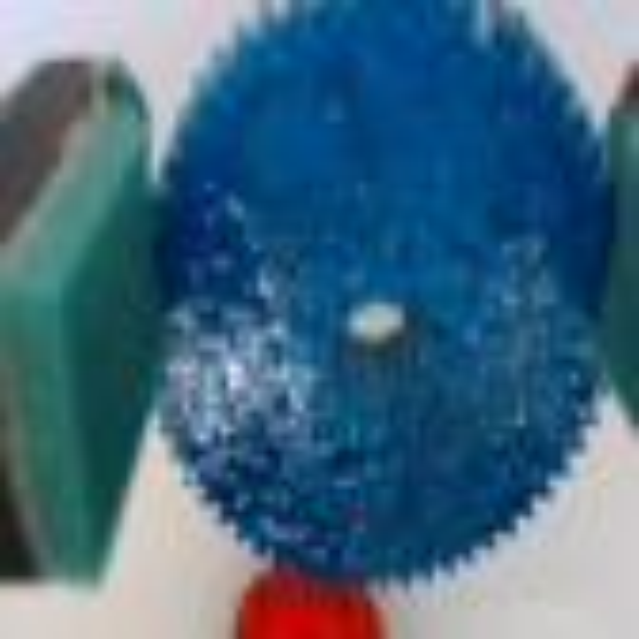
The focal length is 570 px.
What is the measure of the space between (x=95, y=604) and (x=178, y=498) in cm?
11.3

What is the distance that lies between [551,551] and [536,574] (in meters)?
0.019

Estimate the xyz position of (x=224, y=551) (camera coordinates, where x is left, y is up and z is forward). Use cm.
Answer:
(5.8, -13.7, 32.2)

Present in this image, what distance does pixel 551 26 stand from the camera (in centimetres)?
25.2

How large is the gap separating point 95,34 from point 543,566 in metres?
0.406

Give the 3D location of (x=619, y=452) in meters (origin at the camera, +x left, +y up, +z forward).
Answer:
(-0.185, -0.081, 0.323)

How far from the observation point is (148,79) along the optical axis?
254 millimetres

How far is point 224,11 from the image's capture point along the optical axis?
9.52 inches

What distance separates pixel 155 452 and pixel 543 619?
28.7cm

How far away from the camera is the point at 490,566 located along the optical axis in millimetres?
336

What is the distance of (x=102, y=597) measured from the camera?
33.3 centimetres

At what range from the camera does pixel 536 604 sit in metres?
0.350

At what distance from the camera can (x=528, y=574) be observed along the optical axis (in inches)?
13.47

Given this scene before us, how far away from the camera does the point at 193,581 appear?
329 millimetres

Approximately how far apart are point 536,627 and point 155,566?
10.34 inches

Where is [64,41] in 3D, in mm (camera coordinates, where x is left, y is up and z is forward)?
(125, 136, 246)

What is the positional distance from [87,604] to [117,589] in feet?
0.092

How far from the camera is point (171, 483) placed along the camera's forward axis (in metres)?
0.306
